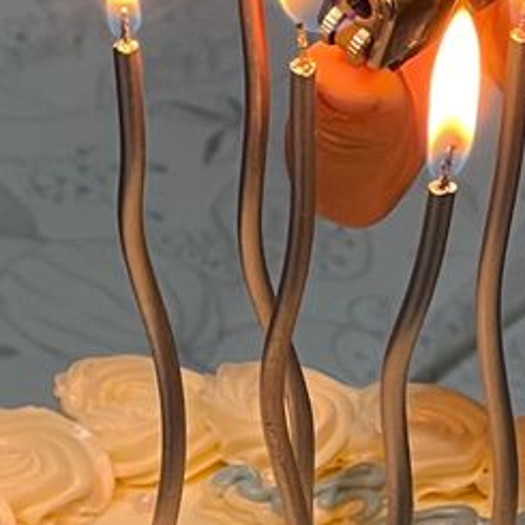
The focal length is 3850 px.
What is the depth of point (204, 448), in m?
0.650
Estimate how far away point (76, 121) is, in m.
0.961
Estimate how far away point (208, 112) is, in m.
0.961
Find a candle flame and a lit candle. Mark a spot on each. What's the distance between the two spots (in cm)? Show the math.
Candle flame: pixel (453, 97), depth ≈ 54.6 cm
Lit candle: pixel (292, 281), depth ≈ 57.4 cm
Difference in the image plane ≈ 3.4 cm
Depth difference = 57.4 − 54.6 = 2.8 cm
Straight-line distance = √(difference in the image plane² + depth difference²) = √(3.4² + 2.8²) = 4.4 cm
